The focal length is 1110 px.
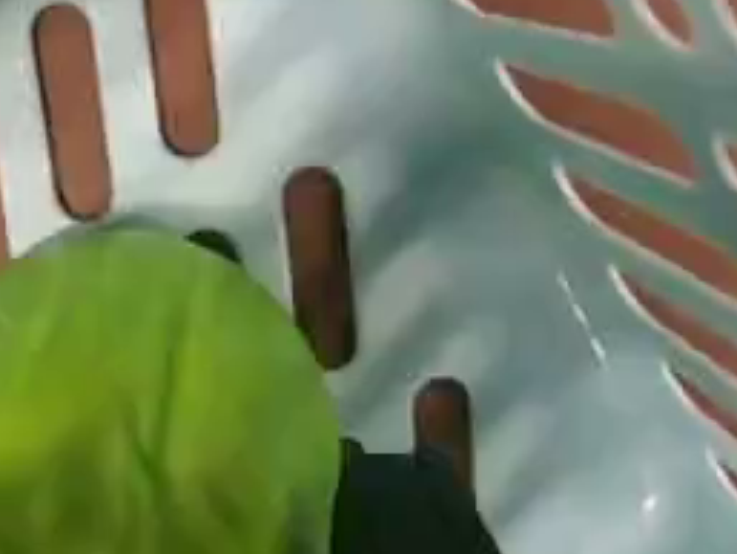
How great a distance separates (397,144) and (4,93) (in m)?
0.07

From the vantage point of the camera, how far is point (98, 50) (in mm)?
180

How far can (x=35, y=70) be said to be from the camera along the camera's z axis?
180 mm

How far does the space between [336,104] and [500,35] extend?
0.121ft

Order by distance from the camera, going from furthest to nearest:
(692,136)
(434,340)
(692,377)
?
(434,340) > (692,377) > (692,136)

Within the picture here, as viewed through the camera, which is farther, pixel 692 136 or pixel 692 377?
pixel 692 377

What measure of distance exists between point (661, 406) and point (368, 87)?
0.08 meters

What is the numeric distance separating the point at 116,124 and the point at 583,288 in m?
0.09

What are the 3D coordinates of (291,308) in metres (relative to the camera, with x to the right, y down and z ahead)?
(-0.014, 0.005, 0.202)

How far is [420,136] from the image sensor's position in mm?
195

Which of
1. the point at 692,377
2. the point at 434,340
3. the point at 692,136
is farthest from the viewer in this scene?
the point at 434,340

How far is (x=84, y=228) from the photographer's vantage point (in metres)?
0.19

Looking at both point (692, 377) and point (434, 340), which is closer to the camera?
point (692, 377)

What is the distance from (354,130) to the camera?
0.631 feet

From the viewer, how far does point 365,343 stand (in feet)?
0.68

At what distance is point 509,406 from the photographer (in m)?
0.22

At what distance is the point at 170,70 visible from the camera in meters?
0.18

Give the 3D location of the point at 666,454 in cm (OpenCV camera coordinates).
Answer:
(5.4, 3.2, 22.2)

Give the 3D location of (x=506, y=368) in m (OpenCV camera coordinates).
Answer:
(0.024, 0.016, 0.213)

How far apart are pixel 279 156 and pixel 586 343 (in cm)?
6.7

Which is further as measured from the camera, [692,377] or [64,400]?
[692,377]

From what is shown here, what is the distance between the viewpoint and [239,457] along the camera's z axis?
13.8 cm
